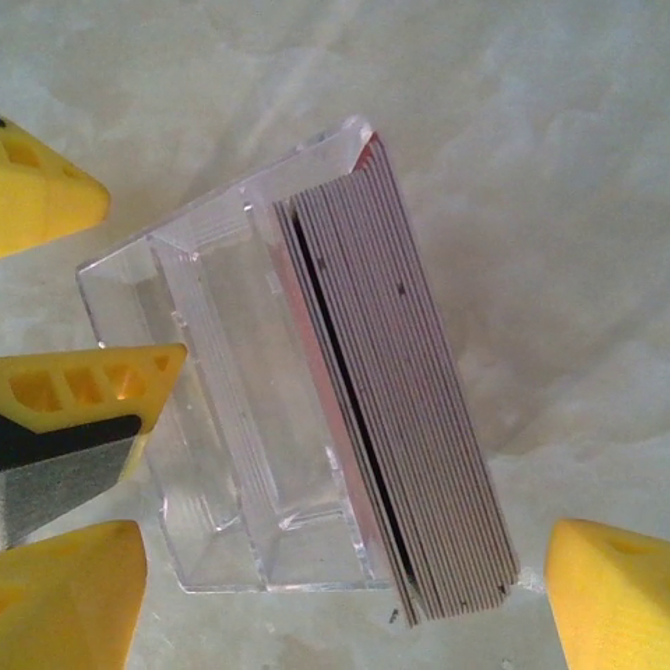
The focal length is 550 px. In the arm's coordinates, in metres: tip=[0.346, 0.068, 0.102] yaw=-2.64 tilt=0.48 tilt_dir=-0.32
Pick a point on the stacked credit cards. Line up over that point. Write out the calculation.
Stacked credit cards: at (405, 405)
Where the gripper would land: (364, 523)
Offset right in the image ≈ 0.008 m
Offset up in the image ≈ 0.023 m
Image right, in the arm's axes = (cos(yaw), sin(yaw)) = (cos(-2.64), sin(-2.64)) = (-0.877, -0.481)
Image up, in the arm's axes = (-sin(yaw), cos(yaw)) = (0.481, -0.877)
Move = offset right * image right + offset up * image up = 0.008 * (-0.877, -0.481) + 0.023 * (0.481, -0.877) = (0.004, -0.024) m
Target = tip + move = (0.346, 0.068) + (0.004, -0.024) = (0.350, 0.044) m
Distance to move = sqrt(0.004^2 + (-0.024)^2) = 0.024 m
Lined up before moving (within 0.02 m)? 0.024 >= 0.02, so no
